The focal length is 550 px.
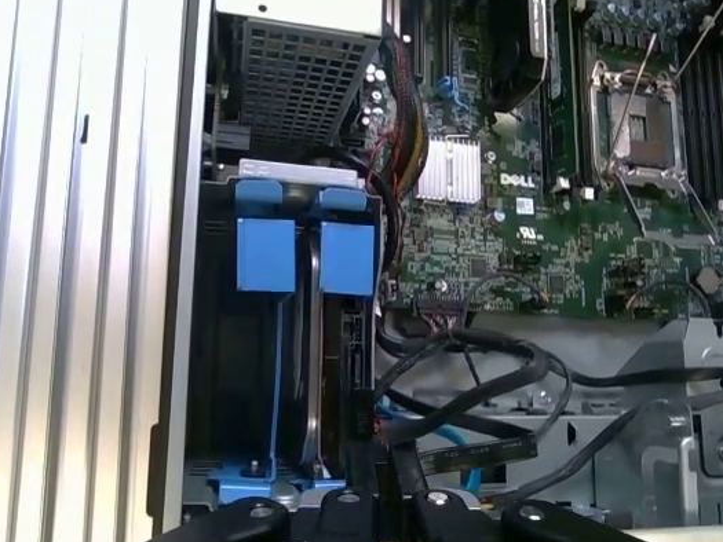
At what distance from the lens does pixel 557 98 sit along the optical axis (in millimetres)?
386

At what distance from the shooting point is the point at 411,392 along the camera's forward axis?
1.140 feet

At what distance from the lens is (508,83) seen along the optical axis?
34.6 cm

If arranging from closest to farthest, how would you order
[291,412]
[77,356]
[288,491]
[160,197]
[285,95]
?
[288,491], [291,412], [285,95], [77,356], [160,197]

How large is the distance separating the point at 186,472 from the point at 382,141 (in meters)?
0.25

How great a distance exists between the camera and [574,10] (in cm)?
40.3

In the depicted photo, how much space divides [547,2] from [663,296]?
21.7 cm

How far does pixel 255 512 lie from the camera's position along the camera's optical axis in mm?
98

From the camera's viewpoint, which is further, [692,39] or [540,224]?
[692,39]

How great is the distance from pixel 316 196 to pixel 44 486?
240 mm

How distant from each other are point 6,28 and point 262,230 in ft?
0.91

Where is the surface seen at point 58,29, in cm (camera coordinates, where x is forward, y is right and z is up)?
(35.0, -19.7, 15.7)

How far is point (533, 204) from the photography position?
38.5 cm

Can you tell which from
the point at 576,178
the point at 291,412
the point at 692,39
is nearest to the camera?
the point at 291,412

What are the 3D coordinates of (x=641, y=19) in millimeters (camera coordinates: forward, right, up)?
(429, 211, 190)

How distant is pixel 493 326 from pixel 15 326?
0.30 meters

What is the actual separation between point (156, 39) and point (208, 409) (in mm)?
250

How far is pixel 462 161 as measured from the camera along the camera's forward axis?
0.37 meters

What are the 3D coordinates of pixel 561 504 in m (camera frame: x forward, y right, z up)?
(0.262, 0.097, -0.113)

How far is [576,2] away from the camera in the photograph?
1.326 ft

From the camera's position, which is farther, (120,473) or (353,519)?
(120,473)

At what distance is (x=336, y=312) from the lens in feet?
0.66

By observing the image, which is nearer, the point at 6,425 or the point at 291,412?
the point at 291,412
